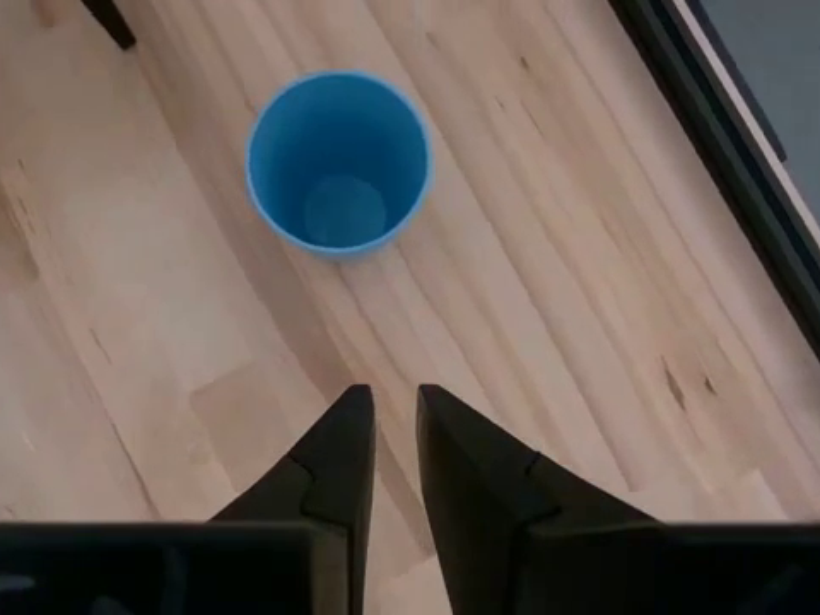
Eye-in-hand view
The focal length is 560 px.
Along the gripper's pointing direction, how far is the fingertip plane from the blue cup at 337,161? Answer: 235 mm
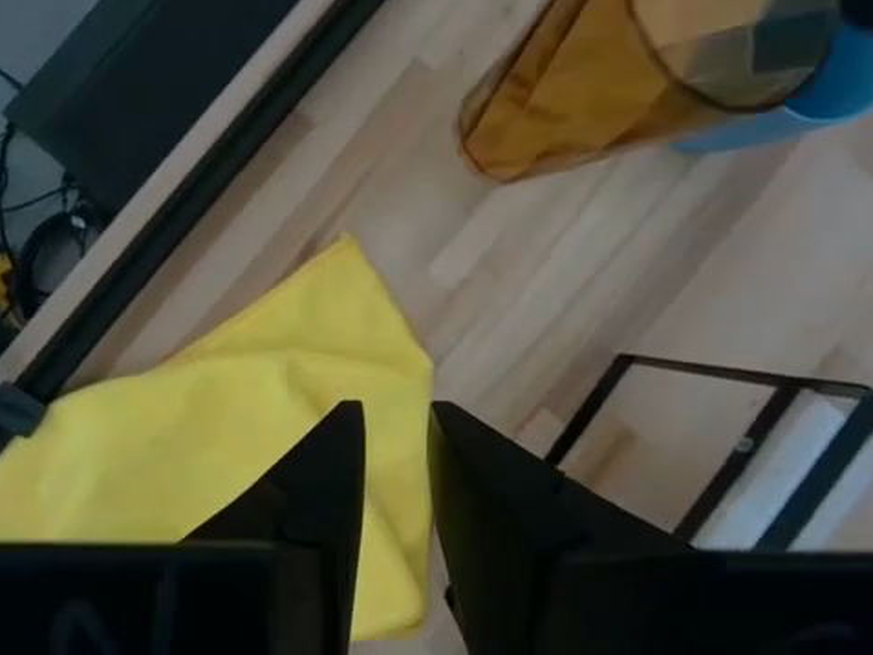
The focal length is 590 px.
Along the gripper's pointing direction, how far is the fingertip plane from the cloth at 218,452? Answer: 227 mm
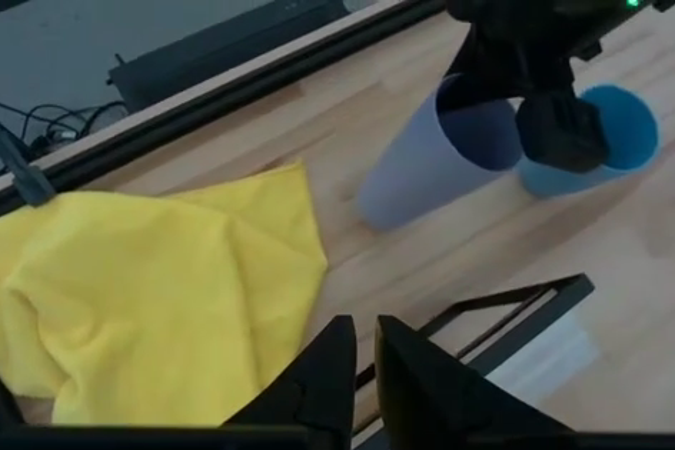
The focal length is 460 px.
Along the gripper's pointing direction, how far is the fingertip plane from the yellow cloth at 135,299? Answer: 260 mm
